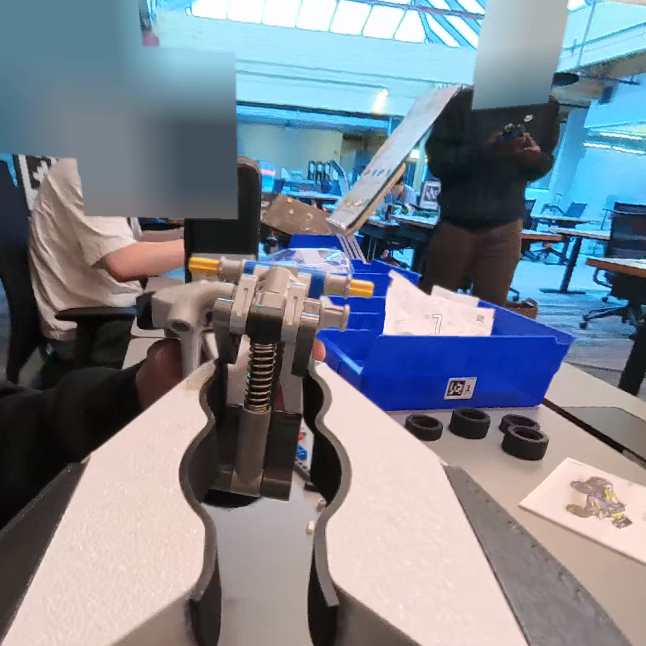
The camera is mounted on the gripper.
Q1. the surface at (460, 150) vs the small lego assembly at (259, 330), which is further away
Answer in a sentence.
A1. The surface at (460, 150) is the more distant one.

Q2. the surface at (446, 564) vs the leaflet at (600, 510), which is further away
Answer in a sentence.
A2. The leaflet at (600, 510) is the more distant one.

Q3. the surface at (44, 643) vs the surface at (389, 483), which is further away
Answer in a sentence.
A3. The surface at (389, 483) is the more distant one.

